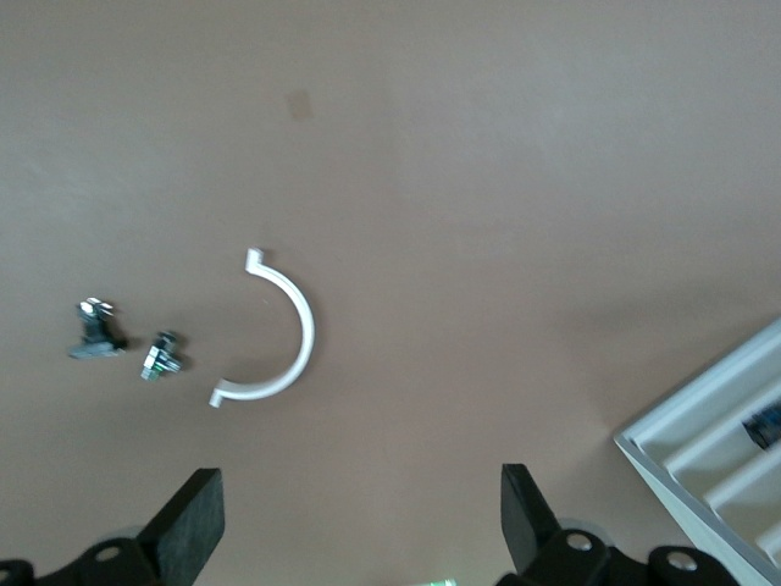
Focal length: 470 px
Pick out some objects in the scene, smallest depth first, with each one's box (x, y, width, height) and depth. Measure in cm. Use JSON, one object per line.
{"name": "white compartment tray", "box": [615, 320, 166, 266], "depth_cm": 52.1}
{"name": "black metal part", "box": [68, 298, 59, 61], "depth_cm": 53.7}
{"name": "black metal part", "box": [142, 331, 40, 50], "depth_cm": 54.9}
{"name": "white curved plastic handle", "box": [210, 249, 105, 159], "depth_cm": 56.1}

